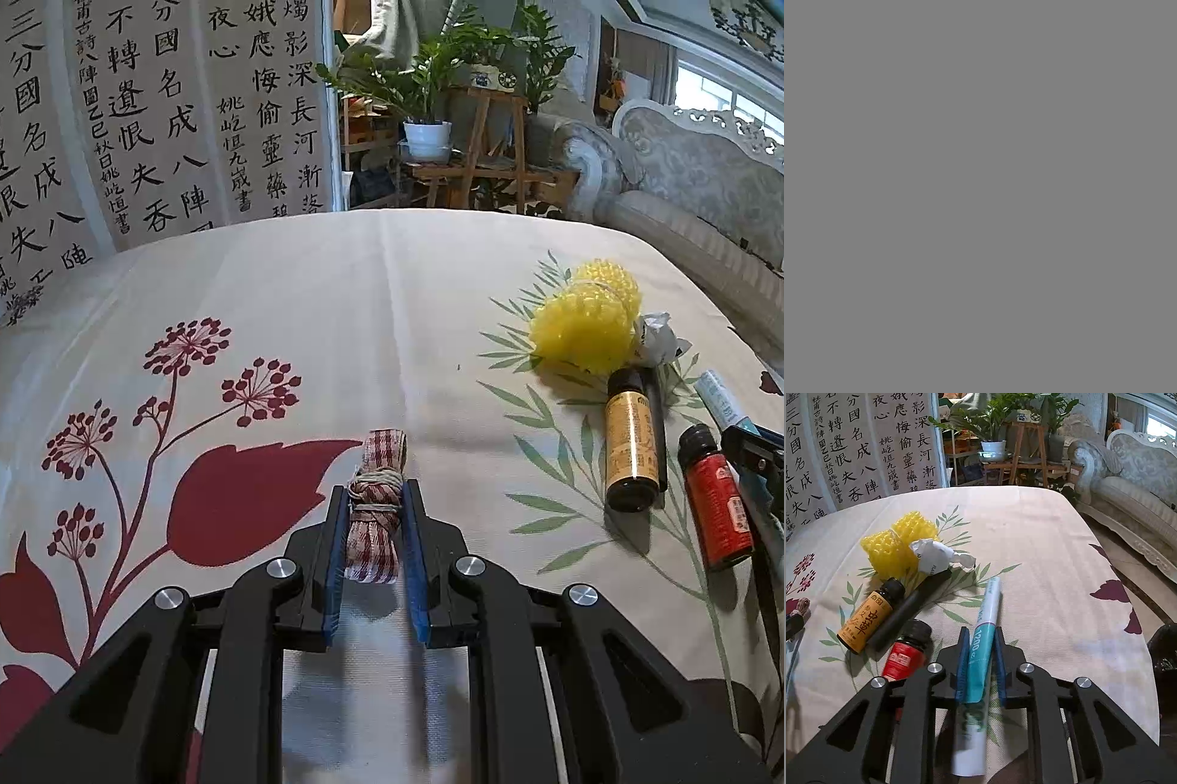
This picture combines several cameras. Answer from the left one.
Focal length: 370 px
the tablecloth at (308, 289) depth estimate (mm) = 231
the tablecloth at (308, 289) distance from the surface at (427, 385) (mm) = 111
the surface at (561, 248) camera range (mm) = 299
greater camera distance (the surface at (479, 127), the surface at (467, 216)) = surface at (479, 127)
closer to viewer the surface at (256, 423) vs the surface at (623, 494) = surface at (623, 494)
